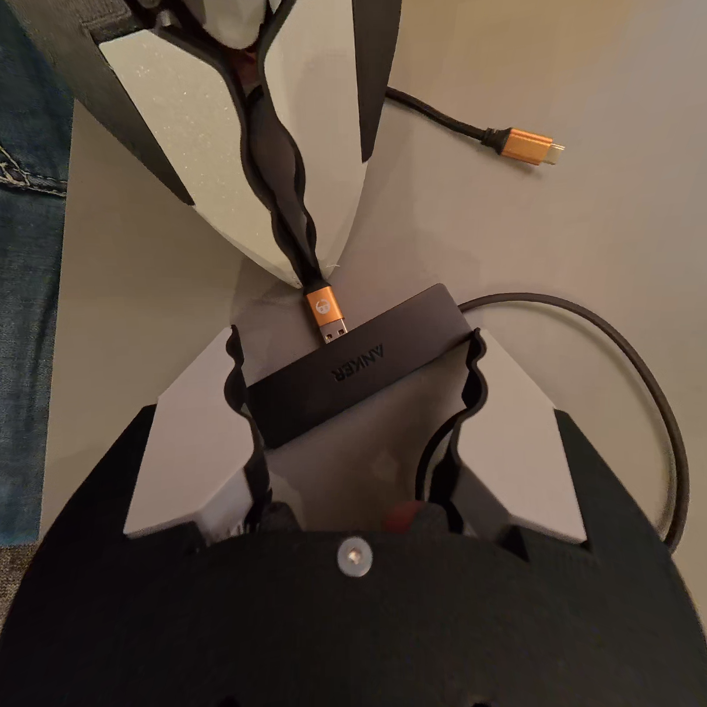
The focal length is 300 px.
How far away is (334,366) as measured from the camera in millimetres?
139

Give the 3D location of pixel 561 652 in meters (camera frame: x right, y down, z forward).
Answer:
(0.028, 0.041, 0.040)

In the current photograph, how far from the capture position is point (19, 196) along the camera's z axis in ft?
0.597

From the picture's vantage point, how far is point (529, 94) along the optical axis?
0.164 metres

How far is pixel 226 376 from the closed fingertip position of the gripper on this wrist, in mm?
74

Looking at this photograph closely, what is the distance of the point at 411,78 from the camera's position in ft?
0.545

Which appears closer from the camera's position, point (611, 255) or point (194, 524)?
point (194, 524)

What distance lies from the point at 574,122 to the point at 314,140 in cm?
15.9

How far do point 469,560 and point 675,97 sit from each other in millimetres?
263

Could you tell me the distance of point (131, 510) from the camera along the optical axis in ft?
0.195

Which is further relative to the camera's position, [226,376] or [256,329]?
[256,329]

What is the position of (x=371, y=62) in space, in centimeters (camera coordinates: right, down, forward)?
(0.5, -8.4, 8.6)

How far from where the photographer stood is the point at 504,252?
15.4cm

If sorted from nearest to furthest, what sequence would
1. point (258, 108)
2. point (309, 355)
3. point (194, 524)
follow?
point (194, 524)
point (309, 355)
point (258, 108)

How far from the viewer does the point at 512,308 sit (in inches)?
5.91

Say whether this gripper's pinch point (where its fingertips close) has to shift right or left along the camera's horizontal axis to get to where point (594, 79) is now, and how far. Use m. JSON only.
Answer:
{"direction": "right", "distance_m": 0.134}

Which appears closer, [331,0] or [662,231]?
[331,0]

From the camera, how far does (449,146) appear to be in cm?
16.1

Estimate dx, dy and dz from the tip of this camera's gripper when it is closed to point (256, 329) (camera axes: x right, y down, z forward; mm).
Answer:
(-49, 3, -3)

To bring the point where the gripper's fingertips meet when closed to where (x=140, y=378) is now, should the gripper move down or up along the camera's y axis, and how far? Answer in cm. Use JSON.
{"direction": "down", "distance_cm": 2.7}

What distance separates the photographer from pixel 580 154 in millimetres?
160

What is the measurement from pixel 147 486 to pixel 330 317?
9.8 centimetres

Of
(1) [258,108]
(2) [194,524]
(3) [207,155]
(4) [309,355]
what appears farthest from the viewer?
(1) [258,108]

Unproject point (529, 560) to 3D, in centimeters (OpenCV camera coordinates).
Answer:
(3.1, 3.7, 5.2)

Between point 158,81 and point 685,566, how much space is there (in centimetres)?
27.0

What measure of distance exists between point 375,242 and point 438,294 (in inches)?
1.71

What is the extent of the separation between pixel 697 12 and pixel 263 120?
256mm
